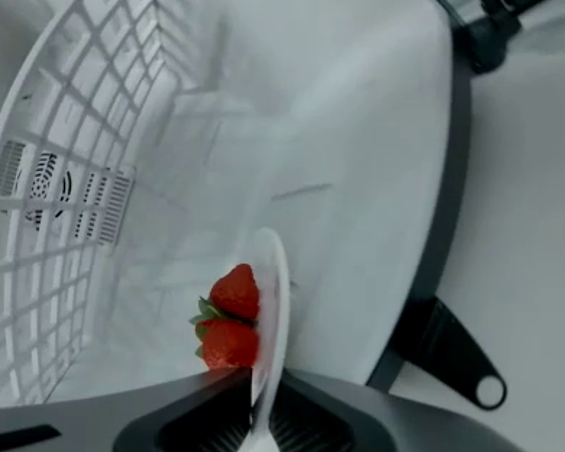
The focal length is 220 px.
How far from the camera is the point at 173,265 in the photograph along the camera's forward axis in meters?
0.230

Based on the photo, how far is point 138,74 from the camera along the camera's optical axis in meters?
0.160

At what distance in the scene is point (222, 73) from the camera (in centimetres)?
20.4

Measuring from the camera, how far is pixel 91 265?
17.8cm

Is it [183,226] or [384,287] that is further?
[183,226]

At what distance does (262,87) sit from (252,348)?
239mm

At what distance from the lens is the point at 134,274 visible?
0.214 metres

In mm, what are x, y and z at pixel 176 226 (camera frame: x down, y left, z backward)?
(-2, 120, -231)

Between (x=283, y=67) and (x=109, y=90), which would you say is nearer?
(x=109, y=90)

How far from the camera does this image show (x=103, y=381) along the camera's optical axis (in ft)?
0.469

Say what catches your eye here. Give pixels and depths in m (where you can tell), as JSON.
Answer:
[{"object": "strawberries", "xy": [231, 316], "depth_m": 0.117}, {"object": "plate", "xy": [270, 307]}]

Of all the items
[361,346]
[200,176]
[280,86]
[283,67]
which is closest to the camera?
[361,346]

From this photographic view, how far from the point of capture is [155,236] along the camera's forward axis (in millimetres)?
223

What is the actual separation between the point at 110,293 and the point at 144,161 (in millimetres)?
158

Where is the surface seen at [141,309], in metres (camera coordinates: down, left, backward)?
(0.095, 0.168, -0.216)

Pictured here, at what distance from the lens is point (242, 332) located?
10.9cm

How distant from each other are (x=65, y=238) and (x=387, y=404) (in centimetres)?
22.4

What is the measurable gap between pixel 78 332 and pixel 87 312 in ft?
0.085
